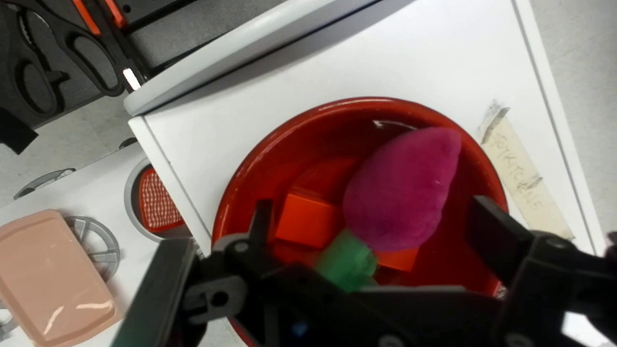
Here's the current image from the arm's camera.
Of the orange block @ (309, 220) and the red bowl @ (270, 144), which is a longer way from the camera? the orange block
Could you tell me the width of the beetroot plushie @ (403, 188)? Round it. 5cm
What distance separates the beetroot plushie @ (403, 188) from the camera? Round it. 17cm
